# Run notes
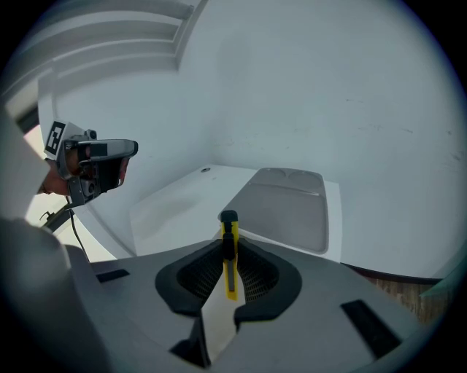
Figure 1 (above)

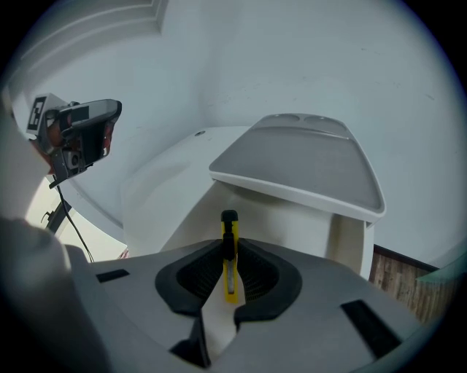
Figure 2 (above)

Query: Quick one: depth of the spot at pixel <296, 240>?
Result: ~13.1 cm
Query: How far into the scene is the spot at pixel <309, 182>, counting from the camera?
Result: ~8.5 cm
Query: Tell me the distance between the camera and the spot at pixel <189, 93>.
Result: ~60.1 cm
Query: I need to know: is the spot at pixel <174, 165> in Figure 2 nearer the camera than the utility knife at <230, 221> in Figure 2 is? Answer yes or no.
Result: no
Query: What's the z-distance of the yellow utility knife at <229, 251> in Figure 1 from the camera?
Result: ~10.0 cm
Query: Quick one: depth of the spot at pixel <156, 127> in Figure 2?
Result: ~60.0 cm
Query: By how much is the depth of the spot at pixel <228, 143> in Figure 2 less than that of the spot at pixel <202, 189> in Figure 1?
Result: 11.6 cm
